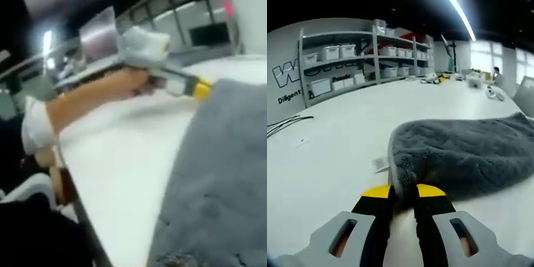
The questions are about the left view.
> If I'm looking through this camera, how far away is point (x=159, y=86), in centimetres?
Approximately 36.3 cm.
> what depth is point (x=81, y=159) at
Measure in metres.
Approximately 0.317 m.
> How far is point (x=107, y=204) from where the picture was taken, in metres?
Approximately 0.195 m.
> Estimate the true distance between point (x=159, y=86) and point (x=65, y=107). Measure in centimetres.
Approximately 18.5 cm.
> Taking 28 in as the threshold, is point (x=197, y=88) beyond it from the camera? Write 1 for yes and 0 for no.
0
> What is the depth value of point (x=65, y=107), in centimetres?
Approximately 39.6 cm.
